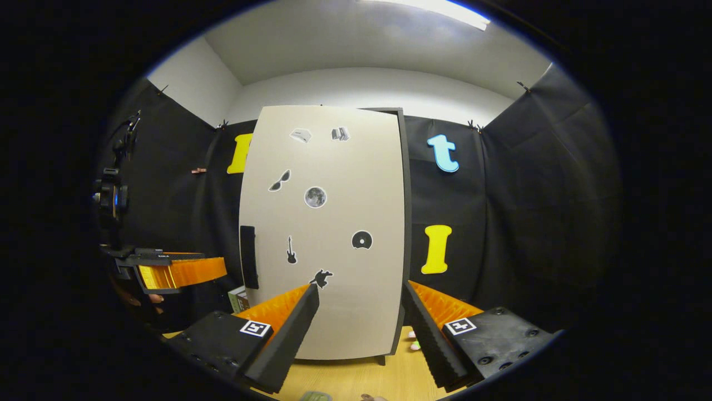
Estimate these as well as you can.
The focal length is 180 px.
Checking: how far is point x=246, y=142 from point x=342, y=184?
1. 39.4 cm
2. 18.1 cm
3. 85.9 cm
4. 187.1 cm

3

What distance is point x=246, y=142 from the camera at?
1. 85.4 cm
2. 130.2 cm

1

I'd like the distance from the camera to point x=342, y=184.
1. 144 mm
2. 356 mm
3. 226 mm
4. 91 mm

2

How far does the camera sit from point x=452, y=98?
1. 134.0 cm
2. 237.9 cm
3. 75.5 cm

1

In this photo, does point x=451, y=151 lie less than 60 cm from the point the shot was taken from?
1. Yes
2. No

2

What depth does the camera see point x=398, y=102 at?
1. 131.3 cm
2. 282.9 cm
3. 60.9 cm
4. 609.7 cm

1

